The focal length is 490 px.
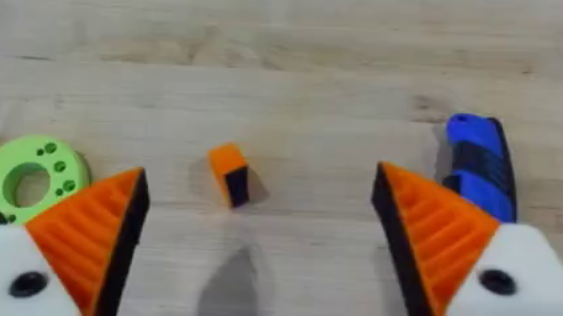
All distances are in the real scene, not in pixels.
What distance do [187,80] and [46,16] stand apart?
16.0 centimetres

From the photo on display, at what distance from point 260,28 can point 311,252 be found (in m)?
0.22

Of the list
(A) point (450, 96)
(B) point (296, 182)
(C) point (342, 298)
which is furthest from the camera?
(A) point (450, 96)

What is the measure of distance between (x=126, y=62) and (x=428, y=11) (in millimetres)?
298

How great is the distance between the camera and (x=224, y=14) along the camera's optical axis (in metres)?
0.47

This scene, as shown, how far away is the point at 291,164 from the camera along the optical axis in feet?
1.39

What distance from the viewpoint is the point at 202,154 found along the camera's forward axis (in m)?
0.42

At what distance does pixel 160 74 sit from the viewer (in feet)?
1.47

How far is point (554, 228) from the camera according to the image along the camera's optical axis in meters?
0.42

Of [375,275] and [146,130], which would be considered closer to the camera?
[375,275]

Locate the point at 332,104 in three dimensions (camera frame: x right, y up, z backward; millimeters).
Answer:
(46, 49, -446)

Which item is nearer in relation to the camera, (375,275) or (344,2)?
(375,275)

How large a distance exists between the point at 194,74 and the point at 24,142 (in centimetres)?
15.8

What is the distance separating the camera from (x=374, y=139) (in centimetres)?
43.6

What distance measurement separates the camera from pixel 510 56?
0.47 metres

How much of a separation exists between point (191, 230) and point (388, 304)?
0.17 meters

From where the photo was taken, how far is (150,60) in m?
0.45

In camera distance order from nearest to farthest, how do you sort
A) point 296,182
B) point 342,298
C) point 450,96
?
point 342,298
point 296,182
point 450,96

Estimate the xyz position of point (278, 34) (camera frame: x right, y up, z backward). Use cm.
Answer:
(-0.4, 12.0, -47.0)

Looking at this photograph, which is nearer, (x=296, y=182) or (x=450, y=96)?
(x=296, y=182)

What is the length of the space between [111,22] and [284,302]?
0.31 meters

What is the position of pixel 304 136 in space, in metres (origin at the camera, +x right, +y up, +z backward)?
(0.020, 0.019, -0.434)

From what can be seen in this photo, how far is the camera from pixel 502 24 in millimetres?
484
